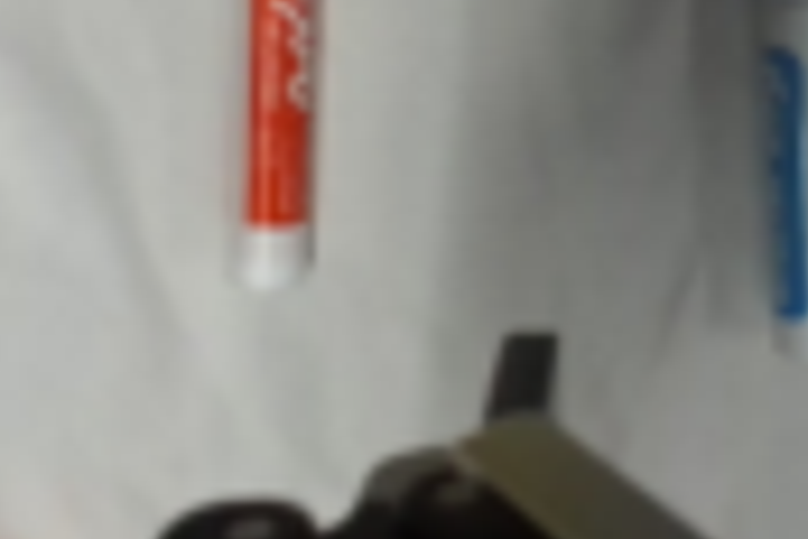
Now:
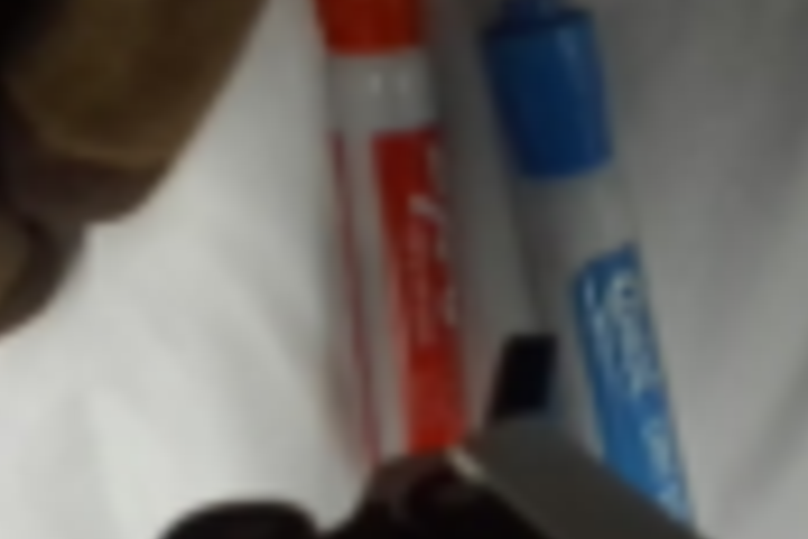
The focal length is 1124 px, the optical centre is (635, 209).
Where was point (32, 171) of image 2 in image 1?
out of view
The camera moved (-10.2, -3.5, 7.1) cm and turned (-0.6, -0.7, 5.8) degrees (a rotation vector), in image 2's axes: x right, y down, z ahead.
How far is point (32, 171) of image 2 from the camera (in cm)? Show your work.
Same point in image 1: out of view, so can't triangulate
Depth ≈ 16.2 cm
